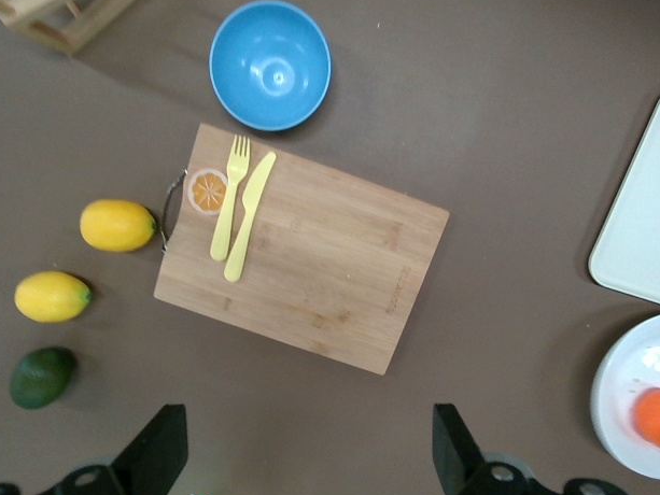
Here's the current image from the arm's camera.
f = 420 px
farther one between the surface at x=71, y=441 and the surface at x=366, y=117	the surface at x=71, y=441
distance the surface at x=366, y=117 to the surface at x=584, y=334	414 mm
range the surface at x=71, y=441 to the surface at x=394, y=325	510 mm
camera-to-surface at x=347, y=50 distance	506 mm
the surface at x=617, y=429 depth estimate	571 mm
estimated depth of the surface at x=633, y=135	510 mm
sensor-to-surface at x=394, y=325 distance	550 mm
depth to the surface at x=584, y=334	559 mm
